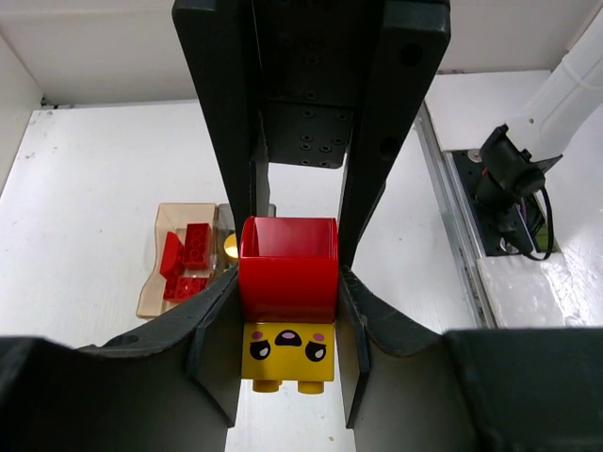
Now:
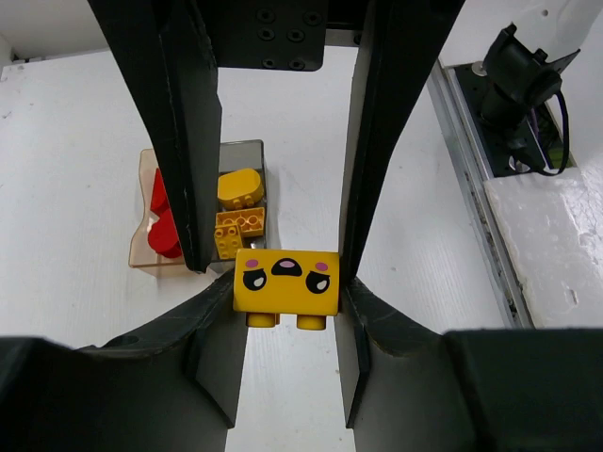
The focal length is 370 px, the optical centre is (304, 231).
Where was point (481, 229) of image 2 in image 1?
[474, 304]
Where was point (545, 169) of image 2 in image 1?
[533, 252]
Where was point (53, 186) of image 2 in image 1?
[65, 228]
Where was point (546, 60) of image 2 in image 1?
[531, 160]
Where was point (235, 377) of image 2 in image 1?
on the gripper
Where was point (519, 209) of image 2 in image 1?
[509, 288]
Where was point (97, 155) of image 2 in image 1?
[112, 202]
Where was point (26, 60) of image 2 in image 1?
[55, 107]
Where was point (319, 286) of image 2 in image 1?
moved
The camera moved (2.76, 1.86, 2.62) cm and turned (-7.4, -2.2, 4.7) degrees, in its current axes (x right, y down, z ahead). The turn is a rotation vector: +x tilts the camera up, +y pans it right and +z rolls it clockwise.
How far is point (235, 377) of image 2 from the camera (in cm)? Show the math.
Same point in image 1: it moves with the camera, so can't triangulate
Estimated depth ≈ 11.6 cm
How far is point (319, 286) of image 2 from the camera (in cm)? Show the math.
Same point in image 1: it moved, so can't triangulate
Estimated depth ≈ 11.1 cm
